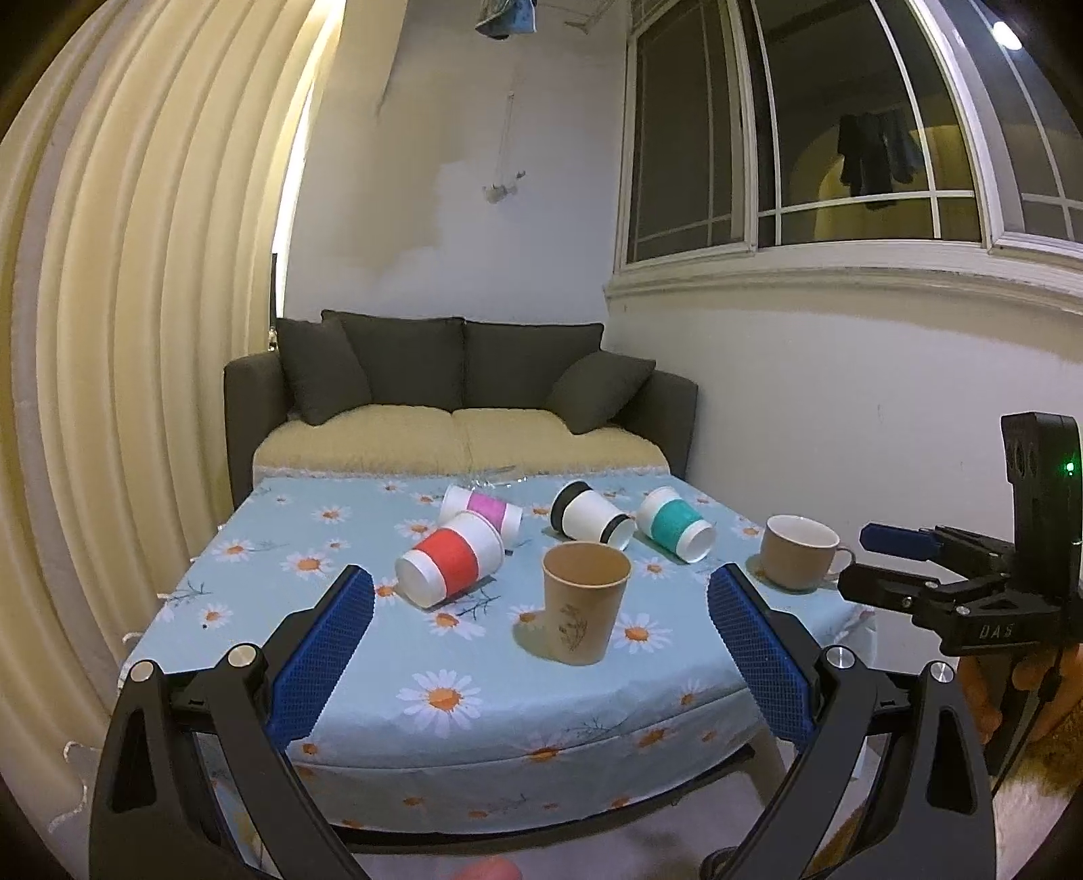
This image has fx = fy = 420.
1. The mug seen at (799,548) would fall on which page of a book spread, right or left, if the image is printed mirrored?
Left.
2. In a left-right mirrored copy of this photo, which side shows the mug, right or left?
Left.
